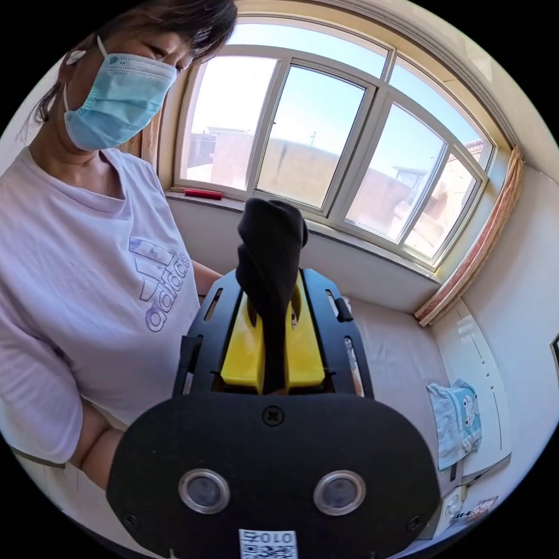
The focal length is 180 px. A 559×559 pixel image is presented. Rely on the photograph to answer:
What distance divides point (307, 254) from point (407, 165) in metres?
1.25

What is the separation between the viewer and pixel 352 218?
1.49m

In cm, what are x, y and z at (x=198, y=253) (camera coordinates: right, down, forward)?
(-73.6, -24.1, 148.7)

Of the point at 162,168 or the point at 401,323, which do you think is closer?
the point at 162,168

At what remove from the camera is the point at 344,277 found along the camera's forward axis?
1.58 m

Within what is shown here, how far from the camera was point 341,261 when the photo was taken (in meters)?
1.49

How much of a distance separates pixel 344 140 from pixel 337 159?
16.8cm

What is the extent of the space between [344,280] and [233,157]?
1454 millimetres

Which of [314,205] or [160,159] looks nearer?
[160,159]

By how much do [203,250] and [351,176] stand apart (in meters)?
1.43

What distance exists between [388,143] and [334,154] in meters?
0.49

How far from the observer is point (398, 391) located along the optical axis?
40.32 inches

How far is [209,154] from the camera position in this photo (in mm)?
1180

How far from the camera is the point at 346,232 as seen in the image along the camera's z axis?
4.981 feet

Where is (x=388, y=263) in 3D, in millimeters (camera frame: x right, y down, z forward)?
(1008, -148, 1449)

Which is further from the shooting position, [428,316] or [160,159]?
[428,316]

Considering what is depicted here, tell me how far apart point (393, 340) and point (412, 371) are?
350 millimetres

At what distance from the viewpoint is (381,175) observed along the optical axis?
1.22m

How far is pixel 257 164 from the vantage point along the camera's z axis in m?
1.22

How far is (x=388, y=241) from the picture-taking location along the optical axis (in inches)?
59.98

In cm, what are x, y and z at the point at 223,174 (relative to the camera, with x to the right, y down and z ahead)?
(-47.6, -89.6, 129.3)
